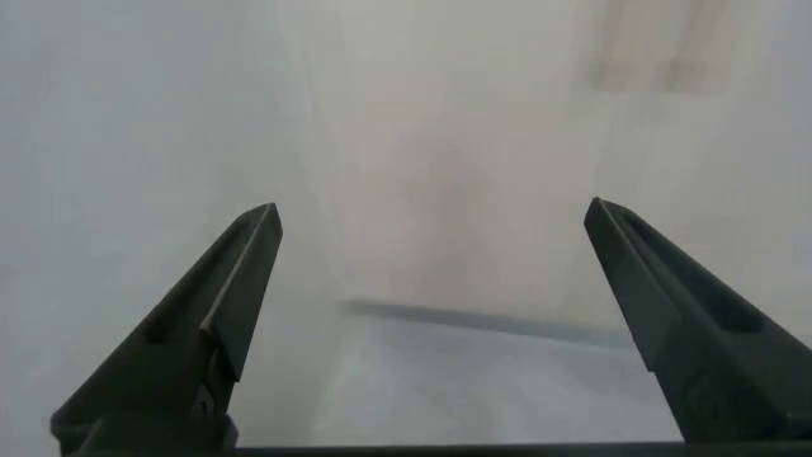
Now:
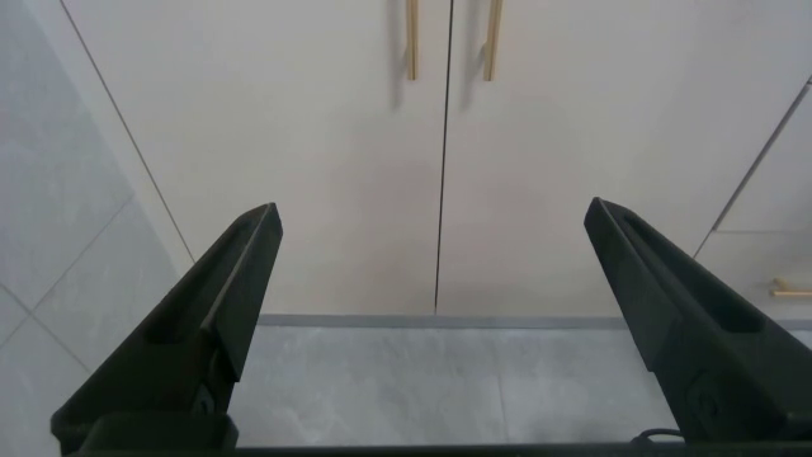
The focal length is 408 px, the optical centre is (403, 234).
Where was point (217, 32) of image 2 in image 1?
[426, 47]
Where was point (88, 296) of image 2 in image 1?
[281, 271]
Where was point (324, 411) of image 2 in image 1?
[450, 404]
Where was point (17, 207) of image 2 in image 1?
[255, 188]
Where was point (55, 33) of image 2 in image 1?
[290, 48]
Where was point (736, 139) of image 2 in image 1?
out of view
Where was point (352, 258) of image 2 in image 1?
[495, 257]
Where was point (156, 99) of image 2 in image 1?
[357, 104]
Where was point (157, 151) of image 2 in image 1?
[345, 150]
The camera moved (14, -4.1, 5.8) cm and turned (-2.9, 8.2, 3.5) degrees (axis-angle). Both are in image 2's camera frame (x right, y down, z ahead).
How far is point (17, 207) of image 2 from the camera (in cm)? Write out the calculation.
Match in image 1: (255, 188)
Lens distortion: too large to triangulate
Depth by eye ~ 40.9 cm
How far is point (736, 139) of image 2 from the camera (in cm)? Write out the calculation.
Match in image 1: out of view, so can't triangulate
Depth by eye ~ 48.7 cm
